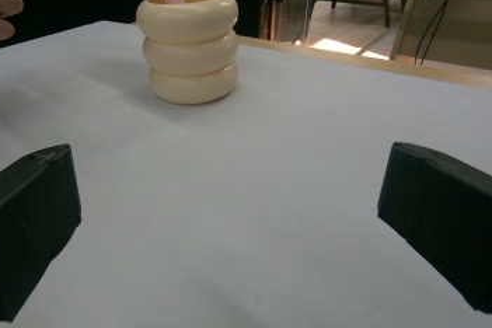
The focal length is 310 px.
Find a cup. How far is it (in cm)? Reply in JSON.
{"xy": [191, 39], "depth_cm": 28.5}
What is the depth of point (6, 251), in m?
0.059
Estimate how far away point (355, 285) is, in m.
0.158
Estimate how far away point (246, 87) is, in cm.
35.9
